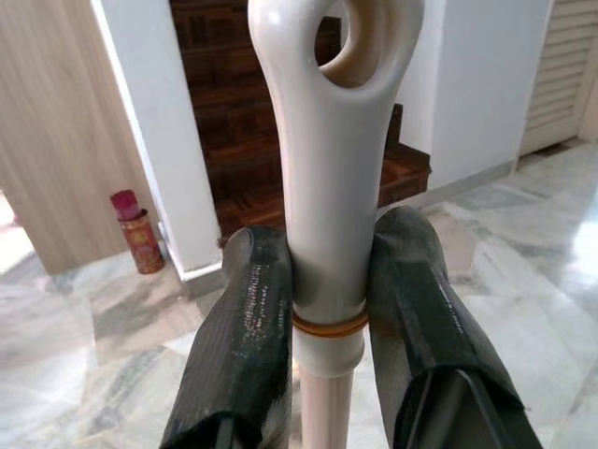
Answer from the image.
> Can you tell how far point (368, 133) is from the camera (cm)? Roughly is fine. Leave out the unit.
7
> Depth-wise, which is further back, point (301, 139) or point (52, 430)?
point (52, 430)
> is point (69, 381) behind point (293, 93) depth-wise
Yep.
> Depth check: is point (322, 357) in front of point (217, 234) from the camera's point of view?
Yep.
